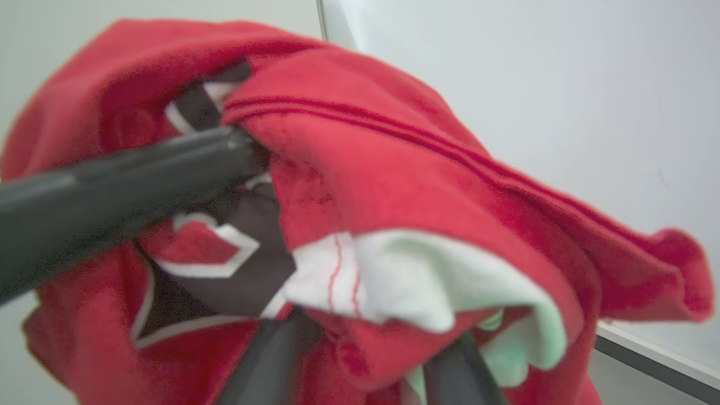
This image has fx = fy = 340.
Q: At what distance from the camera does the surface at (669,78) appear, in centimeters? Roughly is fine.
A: 43 centimeters
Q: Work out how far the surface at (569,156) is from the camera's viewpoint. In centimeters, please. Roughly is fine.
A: 57 centimeters
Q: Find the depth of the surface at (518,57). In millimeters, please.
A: 585 millimeters
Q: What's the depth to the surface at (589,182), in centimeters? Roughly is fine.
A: 56 centimeters
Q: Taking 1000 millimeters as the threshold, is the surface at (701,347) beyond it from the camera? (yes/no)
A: No
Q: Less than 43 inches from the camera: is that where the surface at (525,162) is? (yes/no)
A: Yes
